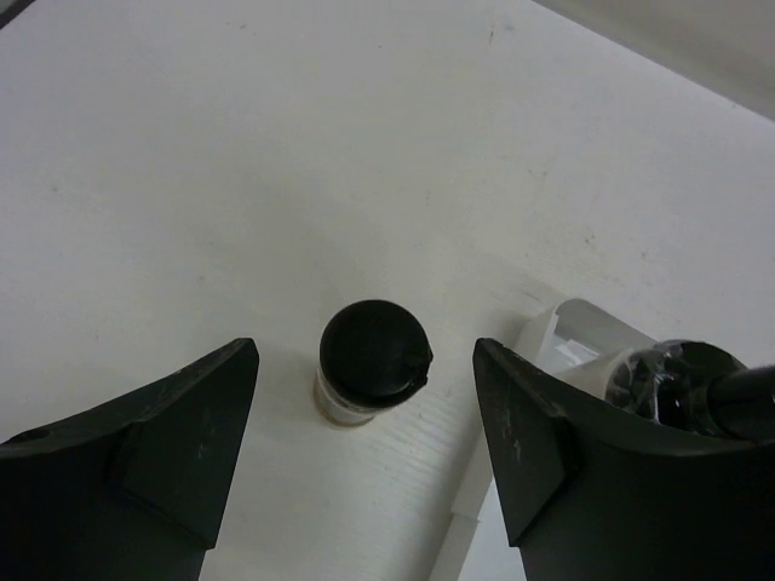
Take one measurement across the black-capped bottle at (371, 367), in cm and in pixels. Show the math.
Actual size ≈ 4.0 cm
Edges: (341, 310), (393, 407)
Apparent size = √((393 - 341)² + (407 - 310)²) = 110 px
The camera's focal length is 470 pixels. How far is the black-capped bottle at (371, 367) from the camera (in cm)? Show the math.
Depth = focal length × actual size / apparent size = 470 × 4.0 / 110 = 17.1 cm
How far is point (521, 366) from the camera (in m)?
0.113
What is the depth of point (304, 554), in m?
0.237
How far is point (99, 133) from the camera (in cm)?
29.9
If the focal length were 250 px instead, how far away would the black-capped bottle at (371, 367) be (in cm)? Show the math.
Depth = focal length × actual size / apparent size = 250 × 4.0 / 110 = 9.1 cm
